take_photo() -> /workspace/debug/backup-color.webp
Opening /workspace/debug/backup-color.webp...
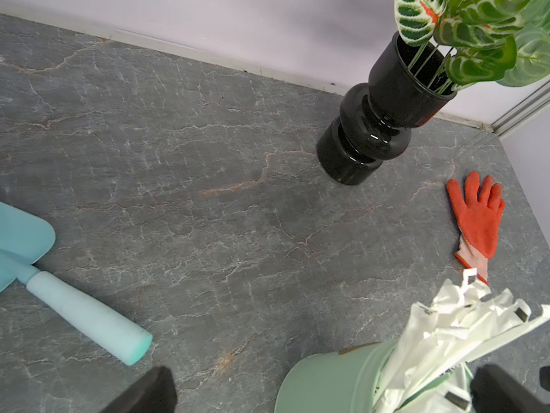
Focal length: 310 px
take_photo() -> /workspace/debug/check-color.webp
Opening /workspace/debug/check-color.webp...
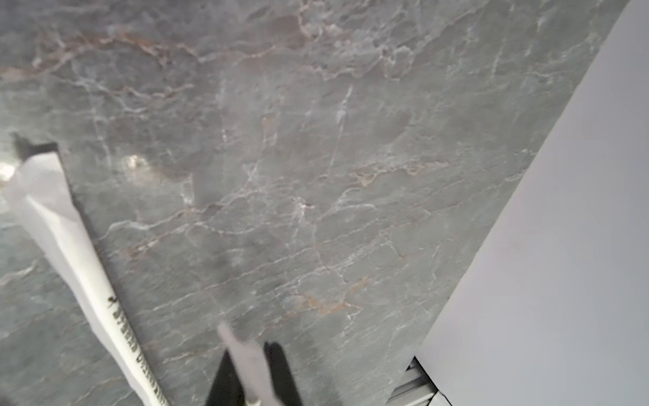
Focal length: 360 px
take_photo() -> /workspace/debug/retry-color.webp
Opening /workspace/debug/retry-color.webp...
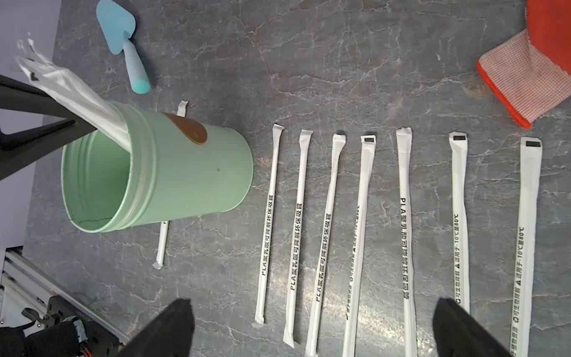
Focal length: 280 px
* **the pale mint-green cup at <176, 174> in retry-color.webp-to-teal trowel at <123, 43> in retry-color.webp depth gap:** 22 centimeters.
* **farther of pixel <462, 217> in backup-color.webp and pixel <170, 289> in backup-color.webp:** Pixel <462, 217> in backup-color.webp.
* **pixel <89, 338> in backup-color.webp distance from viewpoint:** 28 centimeters.
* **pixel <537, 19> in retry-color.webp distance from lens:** 21 centimeters.
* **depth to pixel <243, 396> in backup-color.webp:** 30 centimeters.
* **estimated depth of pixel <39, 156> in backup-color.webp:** 33 centimeters.
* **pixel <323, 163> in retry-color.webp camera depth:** 32 centimeters.
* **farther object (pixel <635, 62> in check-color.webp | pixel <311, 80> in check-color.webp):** Pixel <635, 62> in check-color.webp.
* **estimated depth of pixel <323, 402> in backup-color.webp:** 22 centimeters.
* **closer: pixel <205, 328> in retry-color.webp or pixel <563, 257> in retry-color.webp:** Pixel <563, 257> in retry-color.webp.
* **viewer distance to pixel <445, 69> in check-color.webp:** 13 centimeters.
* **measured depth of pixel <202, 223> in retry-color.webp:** 41 centimeters.
